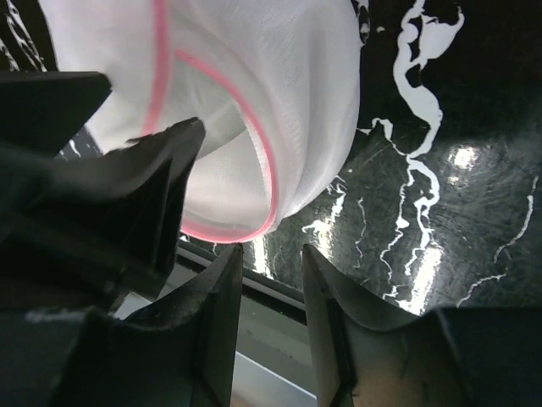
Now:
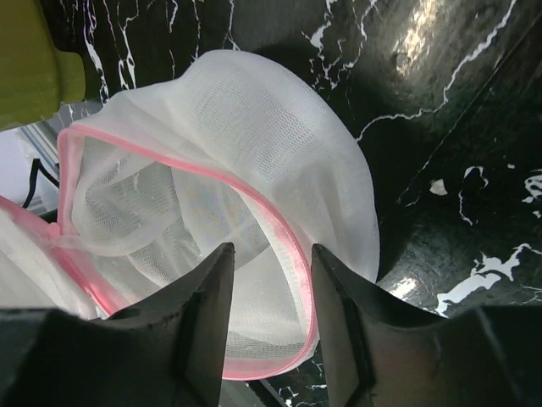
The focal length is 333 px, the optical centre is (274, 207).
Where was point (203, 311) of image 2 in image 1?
on the gripper
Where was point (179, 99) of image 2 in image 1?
out of view
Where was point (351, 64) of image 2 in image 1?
out of view
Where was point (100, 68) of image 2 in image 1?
[1, 44]
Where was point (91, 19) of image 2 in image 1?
out of view
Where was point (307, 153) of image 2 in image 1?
out of view
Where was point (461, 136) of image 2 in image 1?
out of view
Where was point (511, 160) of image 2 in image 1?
out of view
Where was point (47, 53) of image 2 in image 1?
out of view
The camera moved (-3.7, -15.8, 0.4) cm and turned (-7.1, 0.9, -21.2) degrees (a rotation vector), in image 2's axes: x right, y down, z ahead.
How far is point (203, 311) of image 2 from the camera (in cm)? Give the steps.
Match in image 1: it moves with the camera, so can't triangulate
Depth ≈ 8.9 cm
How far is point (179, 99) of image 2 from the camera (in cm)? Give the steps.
Match in image 1: out of view, so can't triangulate
Depth ≈ 15.7 cm
